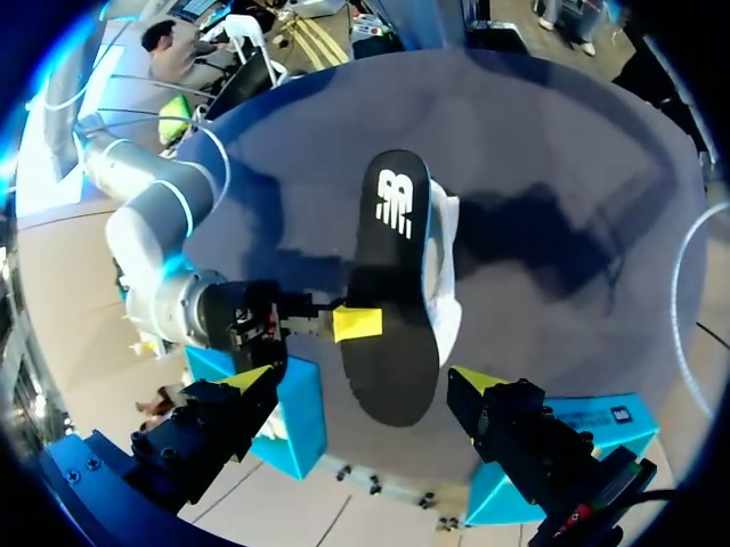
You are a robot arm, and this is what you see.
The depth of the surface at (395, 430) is 0.46 m.
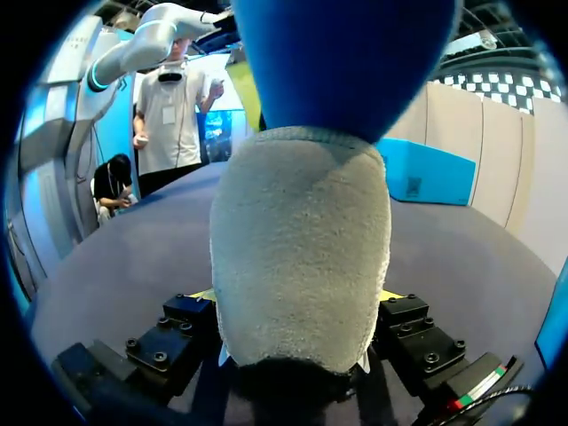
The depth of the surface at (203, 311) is 0.07 m.
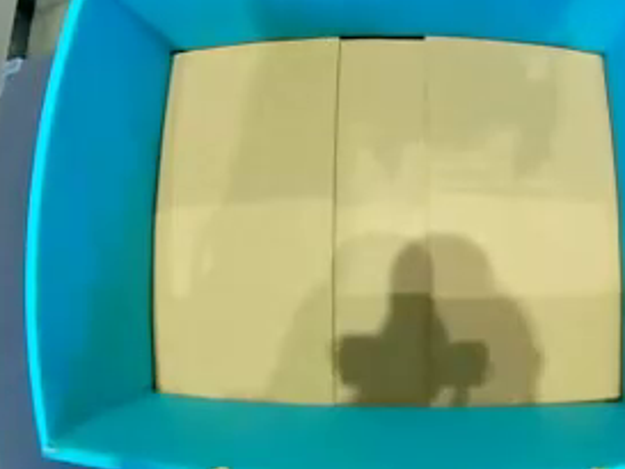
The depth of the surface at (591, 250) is 0.31 m.
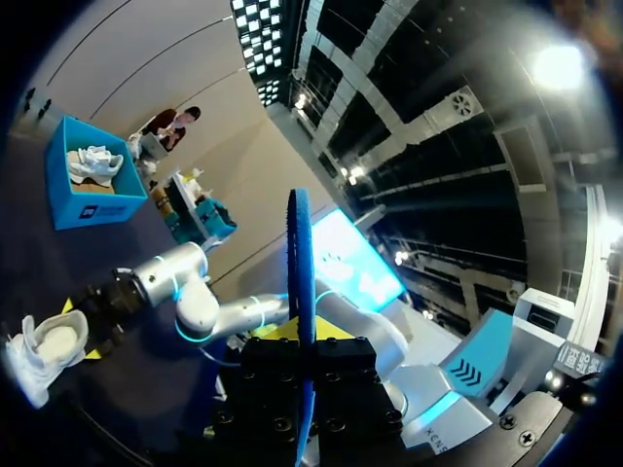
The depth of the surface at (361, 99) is 4.47 m.
